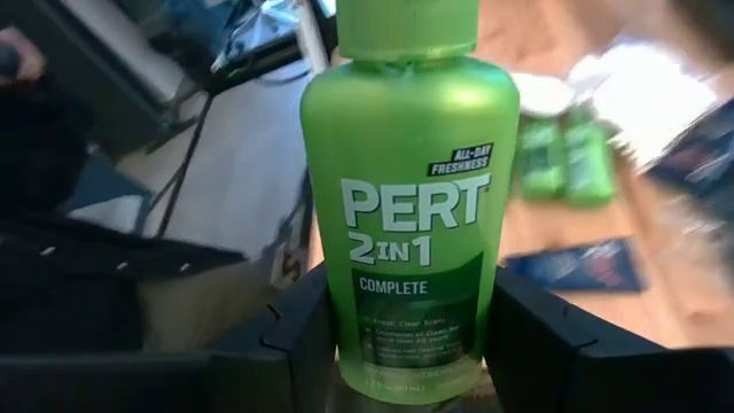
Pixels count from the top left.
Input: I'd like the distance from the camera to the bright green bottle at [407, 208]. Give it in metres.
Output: 0.06
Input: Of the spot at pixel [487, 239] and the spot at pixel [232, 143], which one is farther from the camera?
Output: spot at pixel [232, 143]
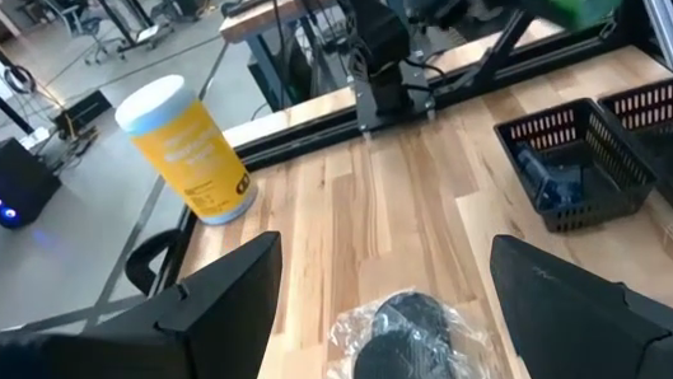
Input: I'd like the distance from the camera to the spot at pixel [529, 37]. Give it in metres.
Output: 0.69
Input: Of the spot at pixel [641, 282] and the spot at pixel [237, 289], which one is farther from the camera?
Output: spot at pixel [641, 282]
